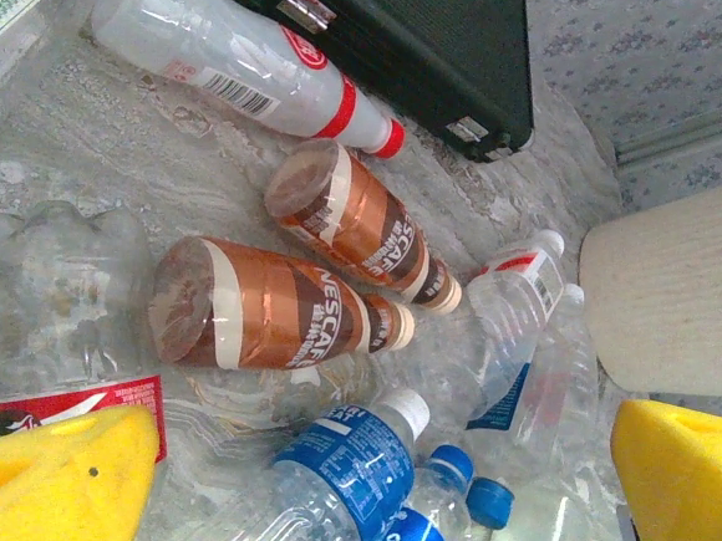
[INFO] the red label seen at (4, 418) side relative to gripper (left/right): left
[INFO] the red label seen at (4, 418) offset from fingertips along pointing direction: 0.044 m
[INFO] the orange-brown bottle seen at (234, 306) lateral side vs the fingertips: left
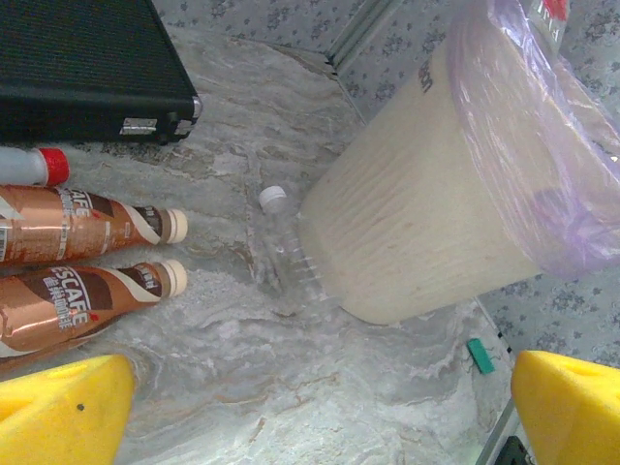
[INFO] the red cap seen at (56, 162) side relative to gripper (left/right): left
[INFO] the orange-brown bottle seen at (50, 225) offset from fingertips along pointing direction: 0.165 m
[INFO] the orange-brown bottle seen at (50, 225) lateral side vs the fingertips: left
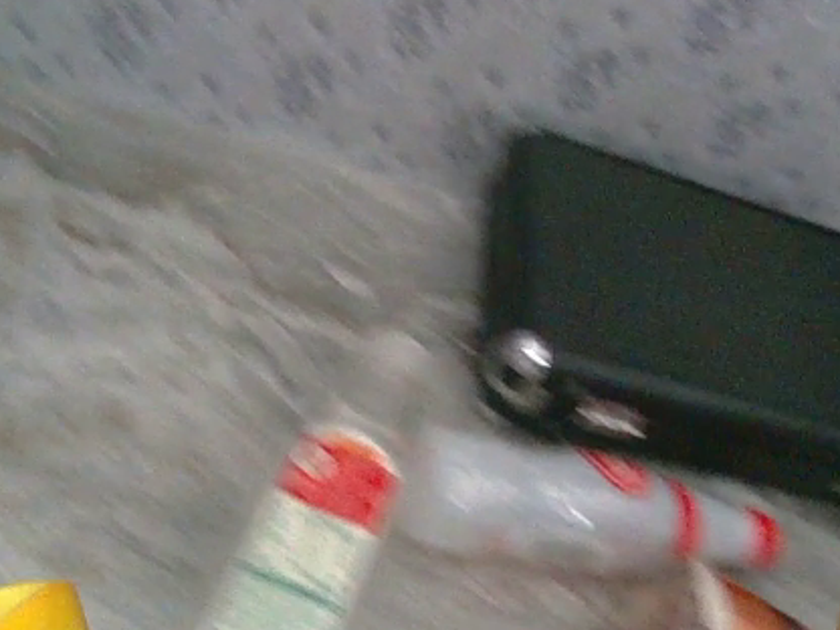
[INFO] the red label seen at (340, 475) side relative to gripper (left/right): left
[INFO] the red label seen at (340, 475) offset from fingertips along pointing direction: 0.191 m
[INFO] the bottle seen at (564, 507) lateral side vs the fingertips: right
